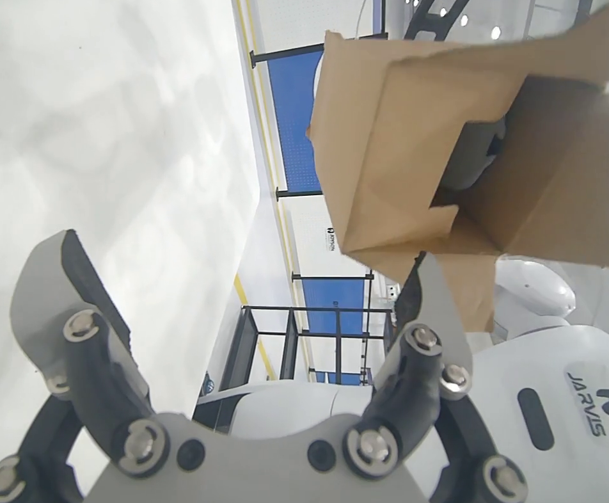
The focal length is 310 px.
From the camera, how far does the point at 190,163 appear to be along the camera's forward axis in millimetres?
359

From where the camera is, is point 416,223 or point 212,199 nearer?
point 416,223

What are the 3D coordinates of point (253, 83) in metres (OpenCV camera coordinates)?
(-0.480, -1.616, 2.831)

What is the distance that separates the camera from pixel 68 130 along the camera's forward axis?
0.17 metres

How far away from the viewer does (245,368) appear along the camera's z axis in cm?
225.3

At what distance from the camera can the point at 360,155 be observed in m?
0.12

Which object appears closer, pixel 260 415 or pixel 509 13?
pixel 260 415

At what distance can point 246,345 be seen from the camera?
2.34m

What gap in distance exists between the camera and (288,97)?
2.91 metres

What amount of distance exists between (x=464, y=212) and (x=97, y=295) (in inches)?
7.13

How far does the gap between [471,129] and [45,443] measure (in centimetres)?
19.1

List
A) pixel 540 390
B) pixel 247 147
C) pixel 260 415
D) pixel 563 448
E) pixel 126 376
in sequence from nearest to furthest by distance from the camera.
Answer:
pixel 126 376 < pixel 563 448 < pixel 540 390 < pixel 260 415 < pixel 247 147

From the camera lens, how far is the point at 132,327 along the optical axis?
24.9 centimetres

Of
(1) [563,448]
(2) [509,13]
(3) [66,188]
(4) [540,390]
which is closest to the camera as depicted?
(3) [66,188]

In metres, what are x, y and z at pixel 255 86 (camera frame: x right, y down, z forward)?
(-0.465, -1.597, 2.857)

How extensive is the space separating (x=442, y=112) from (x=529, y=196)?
0.06 metres

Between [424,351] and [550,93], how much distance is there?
0.377 feet

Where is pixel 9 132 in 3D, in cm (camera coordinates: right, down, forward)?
(-15.6, -6.3, 13.5)

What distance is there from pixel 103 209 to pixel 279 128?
315.7 cm

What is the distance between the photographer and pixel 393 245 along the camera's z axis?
0.15 m

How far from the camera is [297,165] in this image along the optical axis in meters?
3.35

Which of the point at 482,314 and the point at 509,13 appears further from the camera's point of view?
the point at 509,13

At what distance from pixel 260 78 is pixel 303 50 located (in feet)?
1.52
